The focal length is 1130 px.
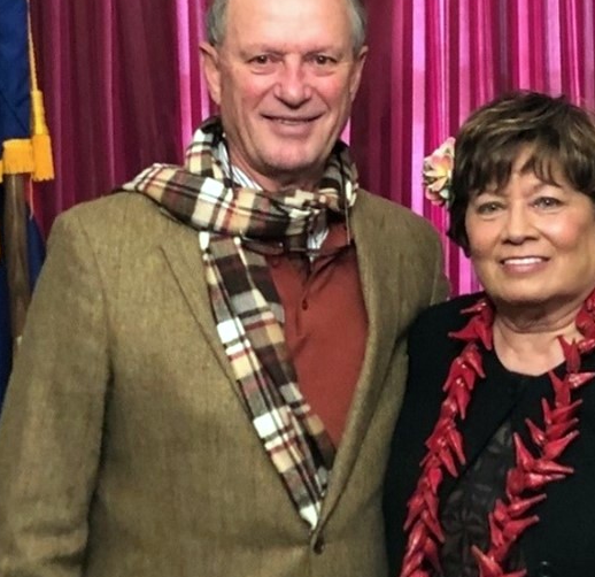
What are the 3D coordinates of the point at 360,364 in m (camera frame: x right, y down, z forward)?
(0.09, 0.11, 1.71)

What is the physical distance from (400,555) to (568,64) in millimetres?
1401

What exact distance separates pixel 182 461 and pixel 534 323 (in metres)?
0.55

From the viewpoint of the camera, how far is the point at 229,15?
1.75 meters

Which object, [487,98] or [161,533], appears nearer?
[161,533]

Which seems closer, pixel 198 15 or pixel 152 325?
pixel 152 325

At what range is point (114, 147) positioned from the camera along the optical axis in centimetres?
265

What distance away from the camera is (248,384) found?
1.59 m

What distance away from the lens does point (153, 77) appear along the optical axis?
8.62 ft

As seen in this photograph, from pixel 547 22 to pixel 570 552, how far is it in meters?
1.49

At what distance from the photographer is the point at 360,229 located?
1801 mm

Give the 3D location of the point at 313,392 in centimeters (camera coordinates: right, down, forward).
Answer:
(2, 15, 167)

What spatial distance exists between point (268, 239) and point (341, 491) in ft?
1.27

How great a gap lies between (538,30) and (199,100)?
0.82 meters

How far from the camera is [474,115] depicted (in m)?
1.70

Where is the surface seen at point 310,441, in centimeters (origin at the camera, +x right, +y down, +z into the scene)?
(2, 22, 162)

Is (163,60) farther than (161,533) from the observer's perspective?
Yes

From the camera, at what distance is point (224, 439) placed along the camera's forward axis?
5.21 ft

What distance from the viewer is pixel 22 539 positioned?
5.22ft

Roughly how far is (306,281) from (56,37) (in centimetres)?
120

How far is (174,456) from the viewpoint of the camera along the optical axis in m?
1.61
